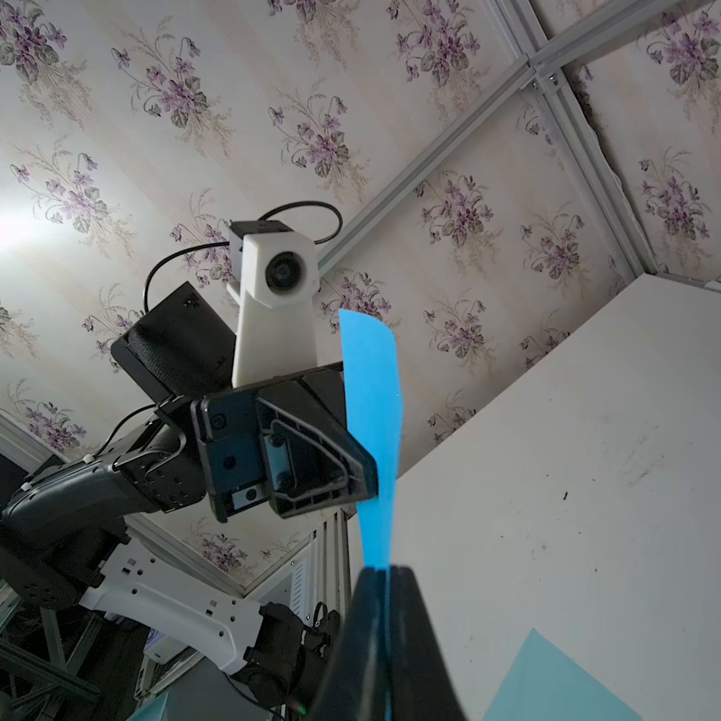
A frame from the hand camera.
[INFO] distance, fingertips to the bright blue paper seen at (548, 689): 423 millimetres
